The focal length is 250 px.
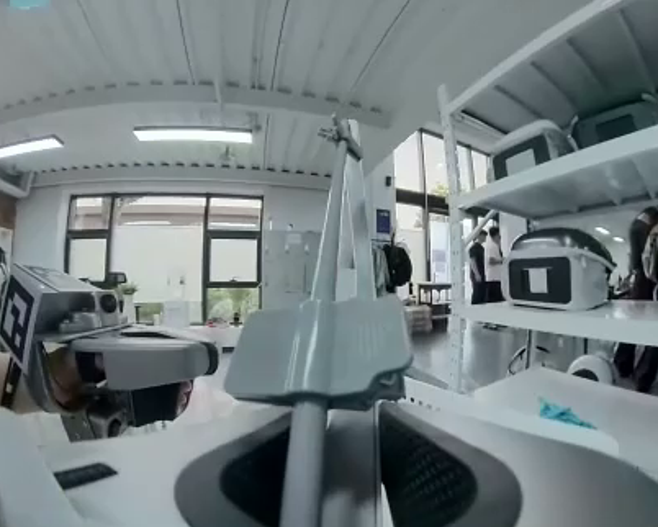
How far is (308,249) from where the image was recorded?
347.7 cm

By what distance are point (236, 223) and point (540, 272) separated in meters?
3.90

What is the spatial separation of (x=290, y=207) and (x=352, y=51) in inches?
97.70

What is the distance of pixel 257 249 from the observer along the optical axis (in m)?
3.90

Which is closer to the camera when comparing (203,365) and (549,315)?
(203,365)

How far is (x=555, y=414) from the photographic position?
0.48 metres

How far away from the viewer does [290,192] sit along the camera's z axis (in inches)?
149.44

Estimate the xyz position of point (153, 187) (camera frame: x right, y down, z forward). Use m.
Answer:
(-2.725, -1.180, 3.375)

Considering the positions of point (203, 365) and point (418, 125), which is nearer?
point (203, 365)

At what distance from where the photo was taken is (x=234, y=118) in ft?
7.74

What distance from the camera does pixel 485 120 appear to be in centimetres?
88.5

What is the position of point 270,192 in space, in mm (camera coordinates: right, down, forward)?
(-906, -1099, 3742)

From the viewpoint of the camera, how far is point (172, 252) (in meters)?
3.50

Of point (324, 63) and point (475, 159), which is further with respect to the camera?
point (475, 159)

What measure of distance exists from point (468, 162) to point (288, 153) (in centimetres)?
390.0

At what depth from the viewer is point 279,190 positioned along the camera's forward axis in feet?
12.36

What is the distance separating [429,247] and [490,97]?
3.67 m
